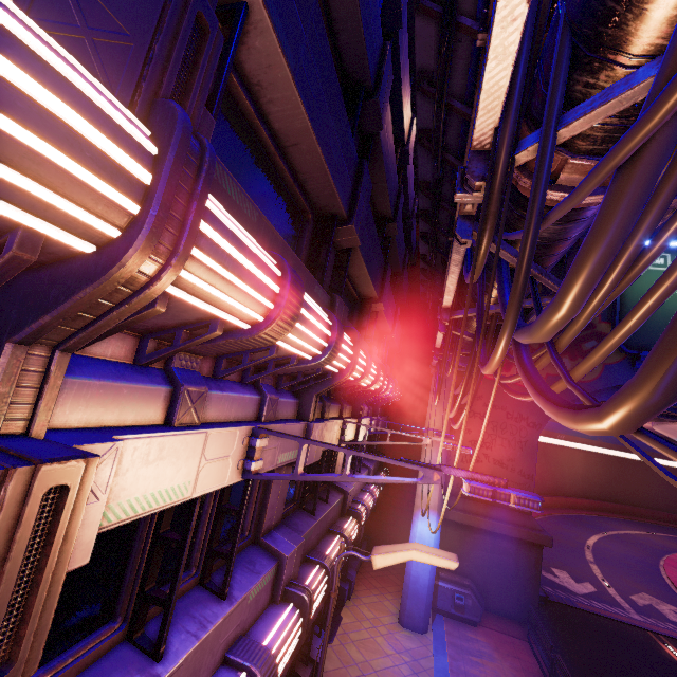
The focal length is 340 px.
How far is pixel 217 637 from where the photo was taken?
4.08 metres

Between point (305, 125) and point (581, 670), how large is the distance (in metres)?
20.4

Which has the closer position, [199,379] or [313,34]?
[199,379]

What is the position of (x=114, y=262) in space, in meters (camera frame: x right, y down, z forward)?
(-1.07, -0.36, 1.62)

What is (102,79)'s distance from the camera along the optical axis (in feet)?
5.16

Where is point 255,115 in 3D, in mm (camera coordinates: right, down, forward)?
(-1044, -2801, 4258)

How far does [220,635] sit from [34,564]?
3642 mm

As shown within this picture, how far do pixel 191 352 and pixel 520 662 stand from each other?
17095 millimetres

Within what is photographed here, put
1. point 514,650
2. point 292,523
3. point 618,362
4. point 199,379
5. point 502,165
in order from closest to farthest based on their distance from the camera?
1. point 502,165
2. point 199,379
3. point 292,523
4. point 514,650
5. point 618,362

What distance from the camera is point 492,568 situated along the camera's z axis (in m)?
15.9

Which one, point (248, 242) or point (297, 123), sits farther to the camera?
point (297, 123)

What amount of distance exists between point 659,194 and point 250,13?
3898mm

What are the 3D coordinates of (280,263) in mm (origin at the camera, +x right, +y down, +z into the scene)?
(-546, -706, 3205)

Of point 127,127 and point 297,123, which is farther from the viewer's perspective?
point 297,123

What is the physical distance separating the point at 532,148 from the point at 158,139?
2788 millimetres

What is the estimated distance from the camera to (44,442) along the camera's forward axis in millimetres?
1762

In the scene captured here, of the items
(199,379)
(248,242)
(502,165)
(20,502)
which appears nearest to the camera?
(20,502)

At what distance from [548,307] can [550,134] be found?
1.32 meters

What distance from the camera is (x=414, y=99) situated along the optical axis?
13852 mm

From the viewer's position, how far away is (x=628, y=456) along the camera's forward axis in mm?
49000

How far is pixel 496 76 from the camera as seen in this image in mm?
2479

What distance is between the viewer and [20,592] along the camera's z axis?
1.54 meters

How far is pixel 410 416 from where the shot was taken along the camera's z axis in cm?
2053
